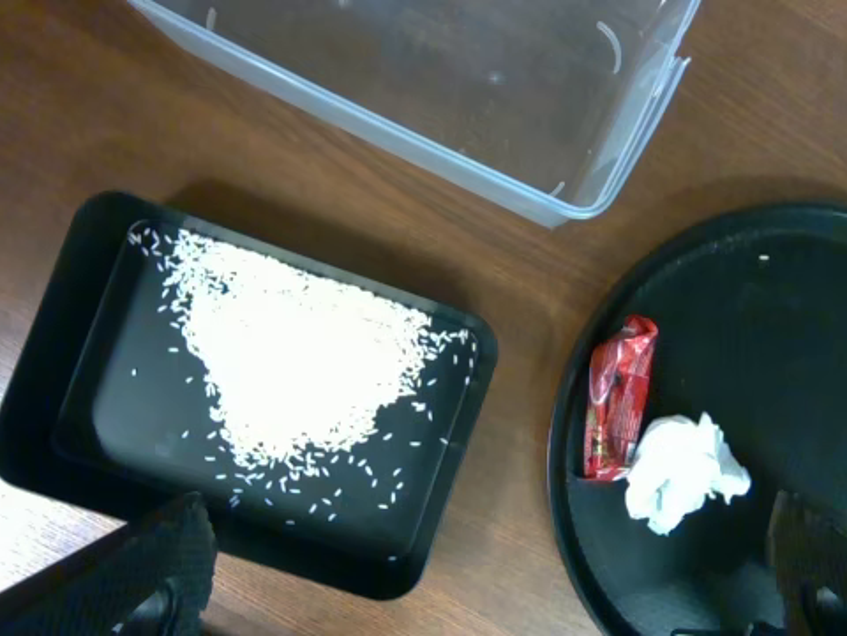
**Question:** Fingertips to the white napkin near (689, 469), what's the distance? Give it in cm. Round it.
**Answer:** 31cm.

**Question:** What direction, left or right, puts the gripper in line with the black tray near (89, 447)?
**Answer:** Left.

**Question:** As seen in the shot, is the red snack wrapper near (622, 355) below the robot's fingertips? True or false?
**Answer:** False.

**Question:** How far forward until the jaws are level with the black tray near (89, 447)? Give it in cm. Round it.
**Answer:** 23cm.

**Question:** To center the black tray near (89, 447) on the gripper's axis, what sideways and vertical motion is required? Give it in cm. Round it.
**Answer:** Left by 27cm and down by 17cm.

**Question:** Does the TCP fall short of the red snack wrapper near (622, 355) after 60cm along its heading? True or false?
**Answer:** False.

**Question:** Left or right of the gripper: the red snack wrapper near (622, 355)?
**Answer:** Right.

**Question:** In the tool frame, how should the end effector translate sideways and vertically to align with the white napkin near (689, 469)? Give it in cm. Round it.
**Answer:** Right by 13cm and down by 18cm.

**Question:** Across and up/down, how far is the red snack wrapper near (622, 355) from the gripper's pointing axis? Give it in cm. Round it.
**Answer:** Right by 8cm and down by 12cm.

